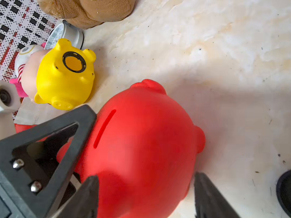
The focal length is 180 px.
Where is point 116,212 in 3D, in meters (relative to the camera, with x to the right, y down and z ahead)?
(-0.018, 0.060, 0.121)

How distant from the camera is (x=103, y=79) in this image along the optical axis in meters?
0.362

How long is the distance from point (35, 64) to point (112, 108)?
315 mm

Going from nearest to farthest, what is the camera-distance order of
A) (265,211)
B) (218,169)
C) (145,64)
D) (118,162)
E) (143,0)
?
(118,162) < (265,211) < (218,169) < (145,64) < (143,0)

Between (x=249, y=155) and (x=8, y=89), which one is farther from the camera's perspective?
(x=8, y=89)

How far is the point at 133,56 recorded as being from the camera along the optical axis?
327 mm

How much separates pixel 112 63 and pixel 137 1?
0.143 m

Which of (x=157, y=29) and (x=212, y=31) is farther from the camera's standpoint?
(x=157, y=29)

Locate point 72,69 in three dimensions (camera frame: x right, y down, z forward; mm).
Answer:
(-132, -68, 318)

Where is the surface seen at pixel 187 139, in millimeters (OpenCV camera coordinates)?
(33, 22, 146)

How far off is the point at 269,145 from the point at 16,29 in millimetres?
851

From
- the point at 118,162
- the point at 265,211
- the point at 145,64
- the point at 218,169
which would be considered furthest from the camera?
the point at 145,64

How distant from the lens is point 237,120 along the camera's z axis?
0.618 ft

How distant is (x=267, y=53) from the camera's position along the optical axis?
187 millimetres

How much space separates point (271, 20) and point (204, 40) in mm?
76

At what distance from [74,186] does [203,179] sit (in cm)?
12.7

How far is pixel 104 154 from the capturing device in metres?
0.131

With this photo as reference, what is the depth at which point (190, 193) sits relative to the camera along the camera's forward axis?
0.197m

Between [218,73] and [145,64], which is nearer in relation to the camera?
[218,73]

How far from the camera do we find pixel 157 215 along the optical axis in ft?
0.452

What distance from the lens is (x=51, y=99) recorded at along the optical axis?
314mm

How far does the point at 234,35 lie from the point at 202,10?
0.072m

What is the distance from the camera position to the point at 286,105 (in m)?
0.166
